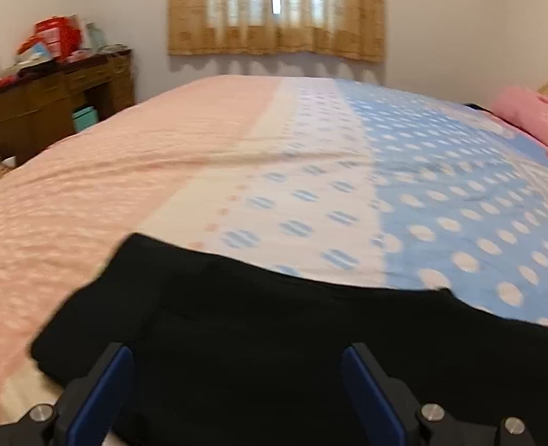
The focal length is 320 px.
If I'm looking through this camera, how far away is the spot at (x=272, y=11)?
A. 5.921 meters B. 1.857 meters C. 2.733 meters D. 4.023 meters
B.
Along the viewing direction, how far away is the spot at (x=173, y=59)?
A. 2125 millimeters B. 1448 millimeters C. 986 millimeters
A.
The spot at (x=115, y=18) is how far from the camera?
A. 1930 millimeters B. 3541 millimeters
A.
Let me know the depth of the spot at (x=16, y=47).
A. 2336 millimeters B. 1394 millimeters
B.
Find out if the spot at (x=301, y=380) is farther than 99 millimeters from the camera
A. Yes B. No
A.
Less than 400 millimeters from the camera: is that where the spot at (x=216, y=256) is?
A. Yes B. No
A.
